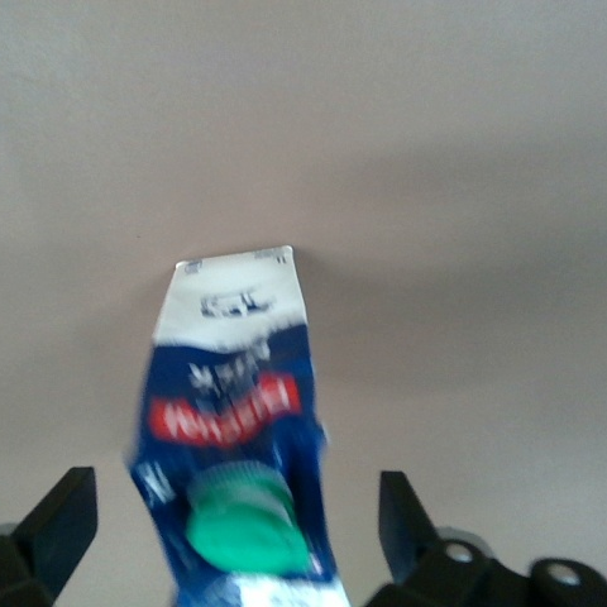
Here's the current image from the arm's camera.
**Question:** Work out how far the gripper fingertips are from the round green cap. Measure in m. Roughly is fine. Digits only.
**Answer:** 0.02

